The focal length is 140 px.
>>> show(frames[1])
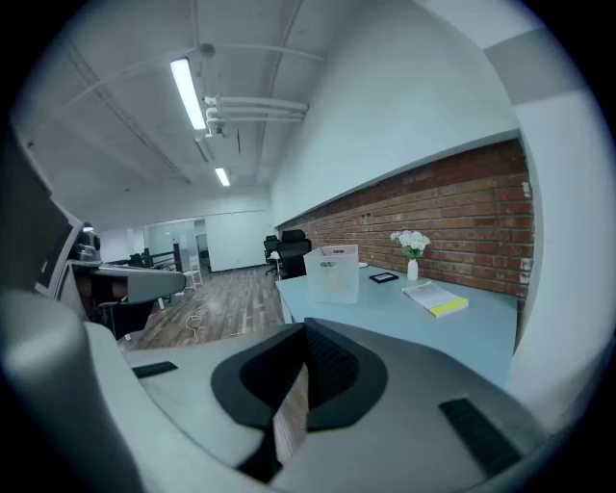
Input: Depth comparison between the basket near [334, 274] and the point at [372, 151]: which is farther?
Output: The point at [372, 151]
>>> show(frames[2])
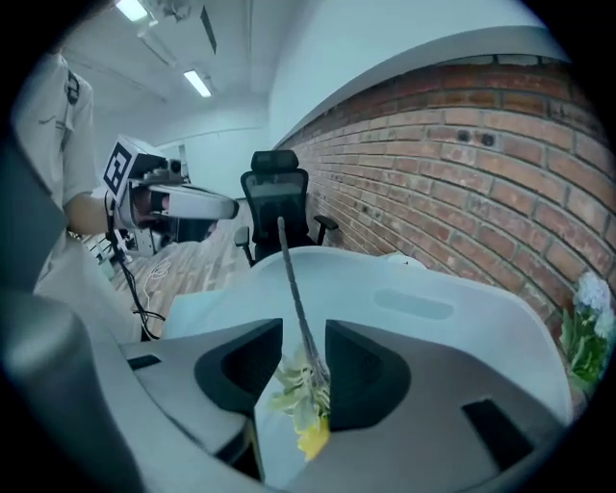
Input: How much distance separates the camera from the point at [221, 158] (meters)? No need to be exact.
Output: 3.14m
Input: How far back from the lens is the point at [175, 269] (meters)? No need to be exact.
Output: 1.47m
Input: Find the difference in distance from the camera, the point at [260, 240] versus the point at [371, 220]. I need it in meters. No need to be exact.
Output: 0.44m
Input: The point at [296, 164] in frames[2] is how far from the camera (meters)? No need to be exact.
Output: 1.01m
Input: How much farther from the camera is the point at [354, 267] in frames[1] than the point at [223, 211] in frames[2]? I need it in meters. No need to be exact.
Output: 0.46m
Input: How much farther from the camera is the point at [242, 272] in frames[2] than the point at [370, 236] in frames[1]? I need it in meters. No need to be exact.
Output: 0.30m
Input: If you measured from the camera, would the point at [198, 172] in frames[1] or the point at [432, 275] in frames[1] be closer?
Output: The point at [432, 275] in frames[1]
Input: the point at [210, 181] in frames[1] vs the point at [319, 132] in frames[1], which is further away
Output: The point at [210, 181] in frames[1]
